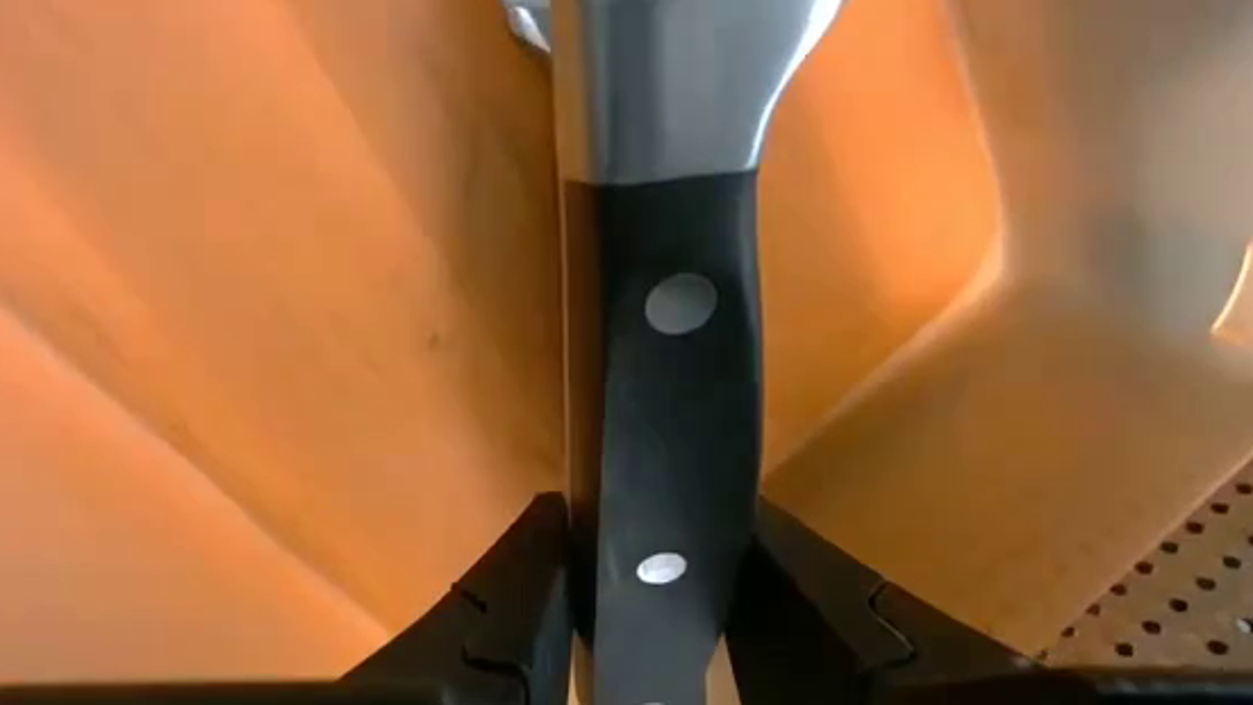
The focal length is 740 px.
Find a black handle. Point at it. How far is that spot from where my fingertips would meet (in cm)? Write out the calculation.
Where the fingertips would meet: at (655, 519), depth ~ 10.9 cm
Black handle: at (662, 292), depth ~ 6.5 cm
Forward = object depth - fingertip depth = 6.5 - 10.9 = -4.4 cm
Right of the fingertips ~ -0.4 cm
Down from the fingertips ~ -2.7 cm
Distance = sqrt(forward**2 + right**2 + down**2) = sqrt((-4.4)**2 + (-0.4)**2 + (-2.7)**2) = 5.2 cm
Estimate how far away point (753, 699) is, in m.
0.086
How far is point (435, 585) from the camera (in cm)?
14.9
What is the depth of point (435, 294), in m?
0.130
